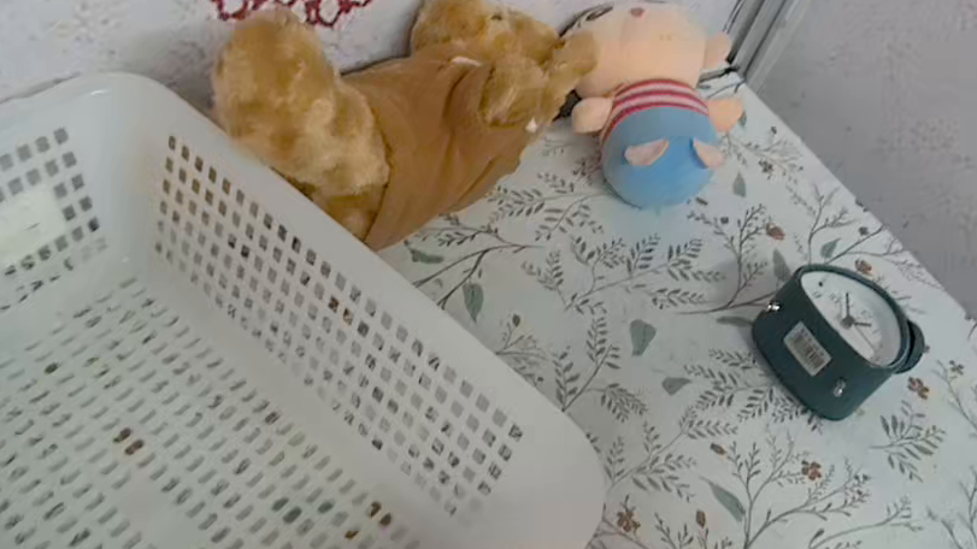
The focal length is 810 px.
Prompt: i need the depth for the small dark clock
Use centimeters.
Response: 51.1cm

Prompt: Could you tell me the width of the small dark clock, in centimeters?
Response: 9.9cm

